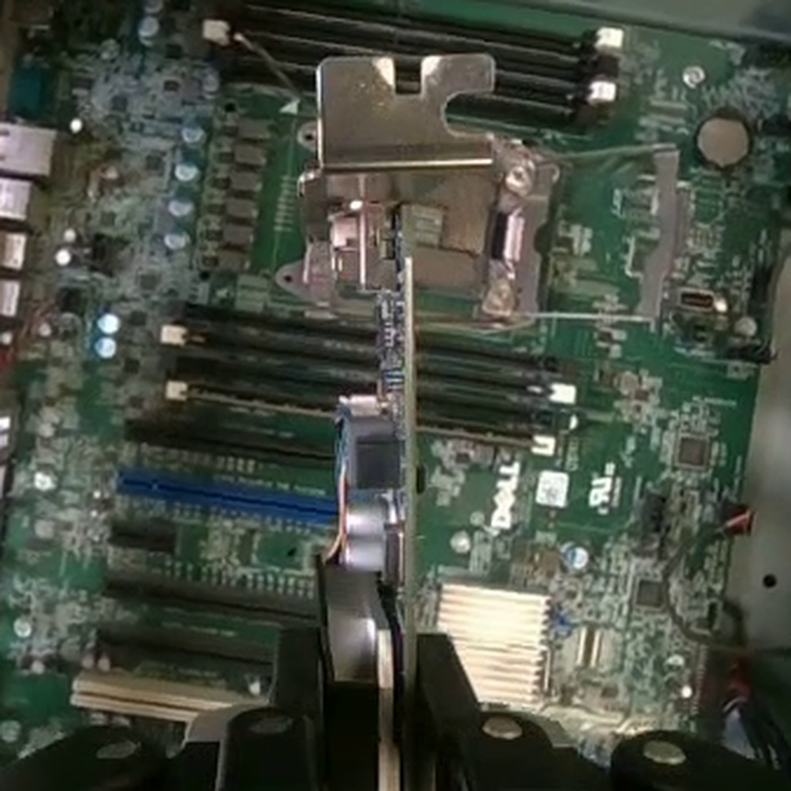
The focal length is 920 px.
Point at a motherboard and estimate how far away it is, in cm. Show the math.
Location: (200, 331)
Edges: (20, 352), (753, 405)
Apparent size = sqrt((753 - 20)^2 + (405 - 352)^2) = 735 px
Actual size: about 28.6 cm
Distance from the camera = focal length * actual size / apparent size = 920 * 28.6 / 735 = 35.8 cm
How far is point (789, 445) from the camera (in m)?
0.367
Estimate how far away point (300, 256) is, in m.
0.357
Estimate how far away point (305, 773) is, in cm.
9.5
